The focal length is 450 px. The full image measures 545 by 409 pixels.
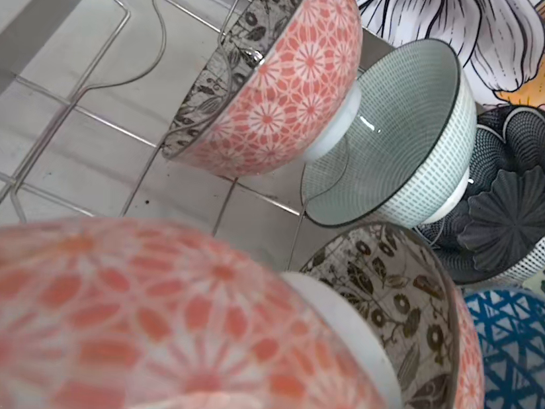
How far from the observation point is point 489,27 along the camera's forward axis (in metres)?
0.33

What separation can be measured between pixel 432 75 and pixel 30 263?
0.689ft

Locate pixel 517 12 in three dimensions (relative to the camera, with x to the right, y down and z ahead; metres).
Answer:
(0.191, -0.142, 0.307)

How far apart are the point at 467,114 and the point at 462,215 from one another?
0.11 metres

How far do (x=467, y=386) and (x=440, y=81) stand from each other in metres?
0.15

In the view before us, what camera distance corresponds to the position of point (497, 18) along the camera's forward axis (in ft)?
1.04

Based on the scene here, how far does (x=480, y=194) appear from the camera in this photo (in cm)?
28.5

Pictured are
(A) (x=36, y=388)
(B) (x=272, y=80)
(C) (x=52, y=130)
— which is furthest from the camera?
(C) (x=52, y=130)

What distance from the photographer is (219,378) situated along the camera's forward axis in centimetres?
5.8

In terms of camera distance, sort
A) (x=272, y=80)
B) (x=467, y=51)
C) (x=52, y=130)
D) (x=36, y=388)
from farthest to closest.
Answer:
(x=467, y=51) > (x=52, y=130) > (x=272, y=80) > (x=36, y=388)

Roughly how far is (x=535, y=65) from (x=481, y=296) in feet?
0.78

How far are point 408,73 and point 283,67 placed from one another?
10.9cm

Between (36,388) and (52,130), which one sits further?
(52,130)

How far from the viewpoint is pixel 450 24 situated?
336 mm

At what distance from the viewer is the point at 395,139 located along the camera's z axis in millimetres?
255

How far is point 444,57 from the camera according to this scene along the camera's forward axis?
211 mm

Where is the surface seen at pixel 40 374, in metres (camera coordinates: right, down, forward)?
(-0.021, 0.015, 0.051)

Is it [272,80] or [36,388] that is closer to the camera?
[36,388]

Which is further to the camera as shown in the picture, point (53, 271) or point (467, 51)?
point (467, 51)

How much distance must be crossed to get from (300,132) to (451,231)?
0.14 meters

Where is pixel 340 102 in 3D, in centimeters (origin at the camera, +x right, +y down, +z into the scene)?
(3.1, -4.2, 19.4)

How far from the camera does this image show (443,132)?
18.0cm

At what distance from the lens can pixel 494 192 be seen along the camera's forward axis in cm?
28.1
